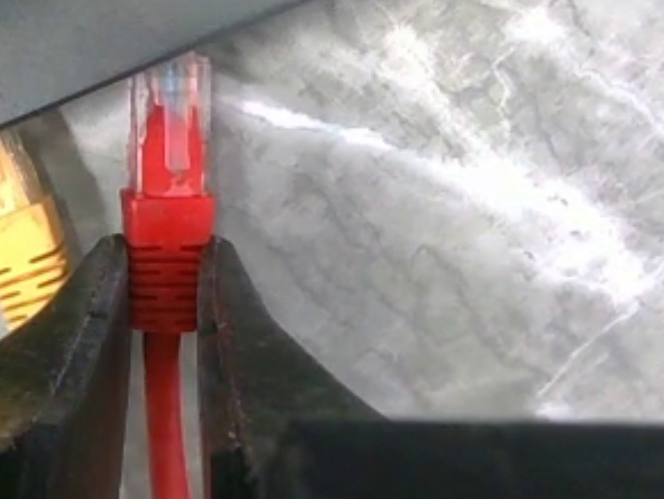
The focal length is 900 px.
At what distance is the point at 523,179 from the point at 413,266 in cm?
2.4

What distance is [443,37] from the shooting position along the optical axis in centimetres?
15.0

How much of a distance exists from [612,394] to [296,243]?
6.2 centimetres

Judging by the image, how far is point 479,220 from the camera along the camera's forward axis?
158mm

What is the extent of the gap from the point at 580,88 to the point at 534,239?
0.026 meters

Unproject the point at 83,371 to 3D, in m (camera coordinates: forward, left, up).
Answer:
(0.089, 0.025, -0.012)

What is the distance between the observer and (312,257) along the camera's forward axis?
0.510 feet

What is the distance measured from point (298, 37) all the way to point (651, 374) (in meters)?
0.085

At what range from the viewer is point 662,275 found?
165 millimetres

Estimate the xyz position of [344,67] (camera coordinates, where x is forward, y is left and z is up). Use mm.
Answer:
(149, -2, 30)

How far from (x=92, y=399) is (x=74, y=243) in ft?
0.210

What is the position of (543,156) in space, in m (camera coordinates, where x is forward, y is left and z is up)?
(0.157, -0.035, 0.016)

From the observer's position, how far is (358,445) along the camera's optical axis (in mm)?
35

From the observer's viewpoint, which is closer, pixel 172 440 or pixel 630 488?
pixel 630 488

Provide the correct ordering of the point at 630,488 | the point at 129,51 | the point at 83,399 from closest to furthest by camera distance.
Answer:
the point at 630,488 → the point at 83,399 → the point at 129,51

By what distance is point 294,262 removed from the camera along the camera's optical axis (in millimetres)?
155

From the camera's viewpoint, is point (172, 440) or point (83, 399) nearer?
point (83, 399)

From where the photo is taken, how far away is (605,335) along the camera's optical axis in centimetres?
16.6

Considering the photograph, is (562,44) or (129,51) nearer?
(129,51)

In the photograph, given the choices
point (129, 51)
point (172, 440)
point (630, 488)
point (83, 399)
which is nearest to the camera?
point (630, 488)

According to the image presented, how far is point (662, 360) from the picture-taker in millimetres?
169

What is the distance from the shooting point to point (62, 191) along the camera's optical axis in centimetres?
14.7

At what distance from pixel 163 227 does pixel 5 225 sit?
0.024 meters
